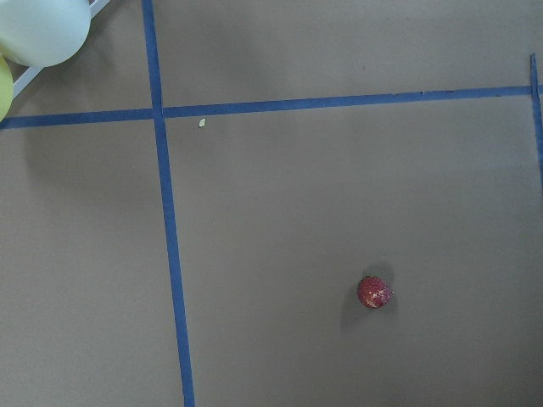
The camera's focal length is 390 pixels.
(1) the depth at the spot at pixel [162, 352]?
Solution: About 0.364 meters from the camera.
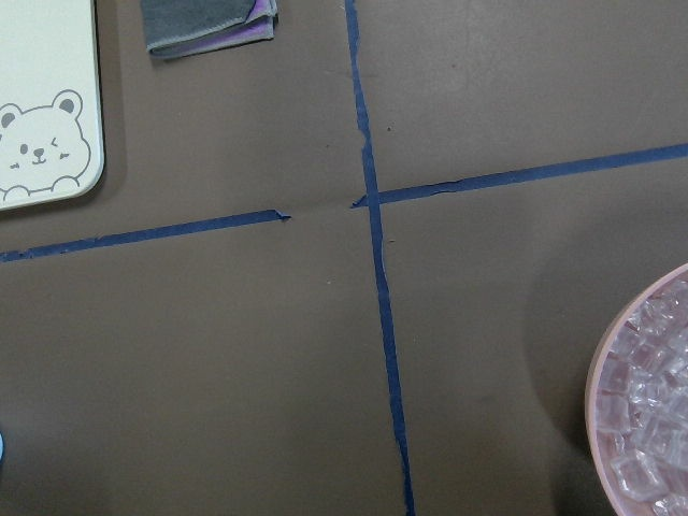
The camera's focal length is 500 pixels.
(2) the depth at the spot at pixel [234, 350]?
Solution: About 0.431 meters from the camera.
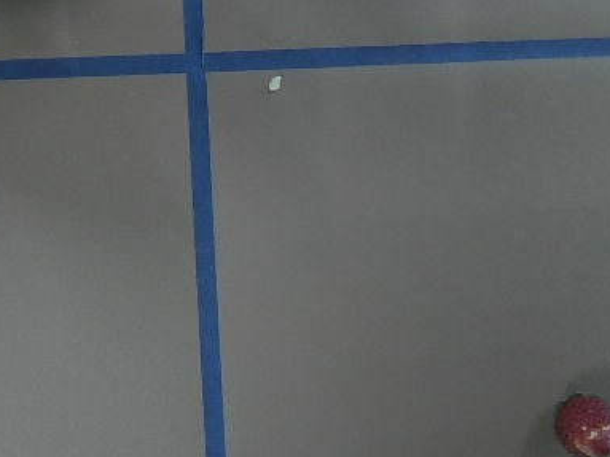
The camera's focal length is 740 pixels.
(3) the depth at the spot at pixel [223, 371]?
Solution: About 0.368 meters from the camera.
